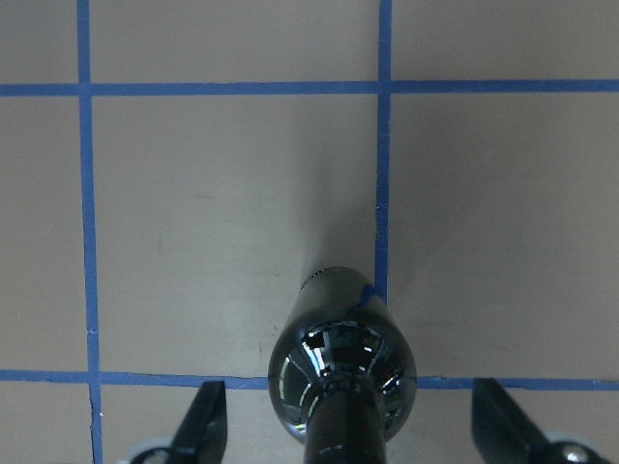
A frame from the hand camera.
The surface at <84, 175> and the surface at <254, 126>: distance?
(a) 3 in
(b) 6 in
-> b
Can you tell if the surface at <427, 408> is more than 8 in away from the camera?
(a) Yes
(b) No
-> a
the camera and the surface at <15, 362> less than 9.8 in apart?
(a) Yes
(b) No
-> b
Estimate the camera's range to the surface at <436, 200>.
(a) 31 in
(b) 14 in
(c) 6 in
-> b
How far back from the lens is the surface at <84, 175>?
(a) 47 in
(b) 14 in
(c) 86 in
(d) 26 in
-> b
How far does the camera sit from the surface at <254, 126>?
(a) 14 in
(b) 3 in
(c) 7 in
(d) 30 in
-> a
